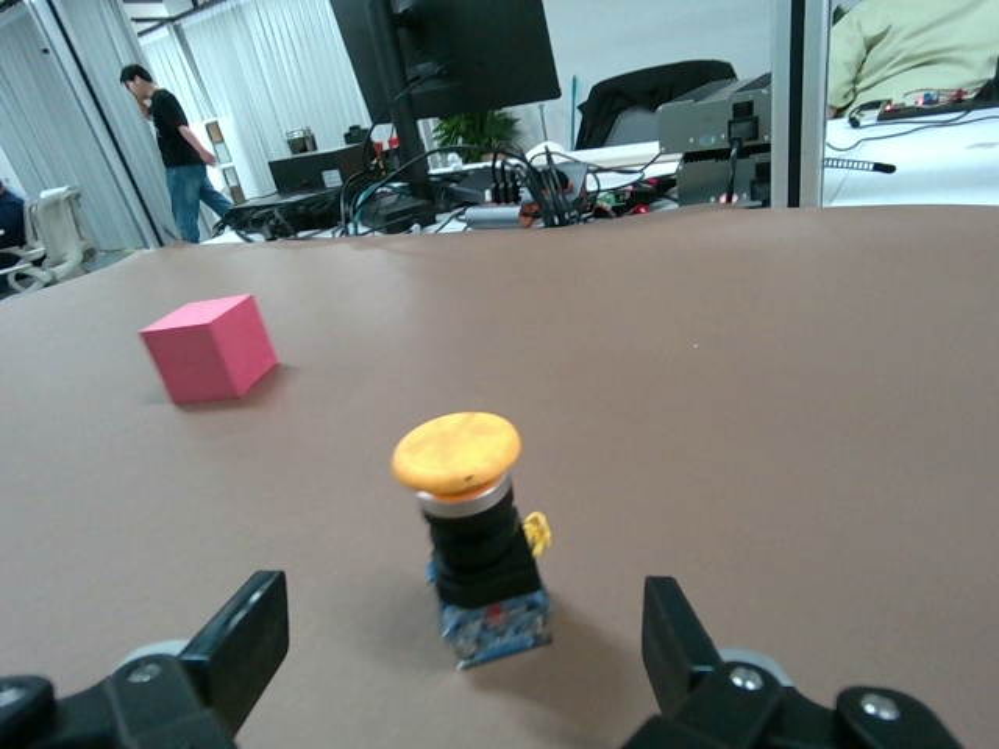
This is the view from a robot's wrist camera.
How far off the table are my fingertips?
about 4.2 centimetres

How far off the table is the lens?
about 16.6 centimetres

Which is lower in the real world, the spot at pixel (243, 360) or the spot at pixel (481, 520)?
the spot at pixel (243, 360)

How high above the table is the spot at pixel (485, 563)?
about 3.9 centimetres

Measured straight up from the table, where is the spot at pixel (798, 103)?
about 10.6 centimetres

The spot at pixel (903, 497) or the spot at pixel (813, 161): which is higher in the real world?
the spot at pixel (813, 161)

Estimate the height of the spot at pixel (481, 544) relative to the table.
about 4.8 centimetres

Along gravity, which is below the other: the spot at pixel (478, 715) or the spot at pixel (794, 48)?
the spot at pixel (478, 715)

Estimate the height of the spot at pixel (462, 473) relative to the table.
about 7.6 centimetres

